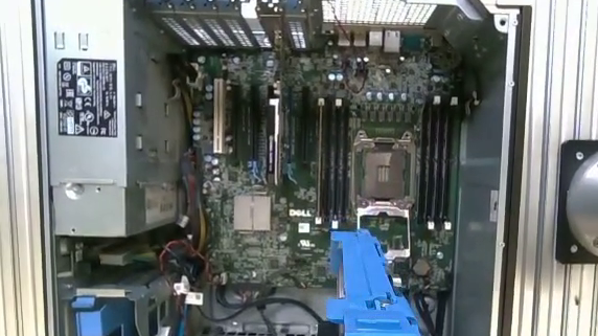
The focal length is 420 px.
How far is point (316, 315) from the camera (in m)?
0.529
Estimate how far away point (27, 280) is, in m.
0.548
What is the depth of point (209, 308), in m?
0.527
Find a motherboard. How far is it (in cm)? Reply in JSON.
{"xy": [332, 138], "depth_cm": 49.8}
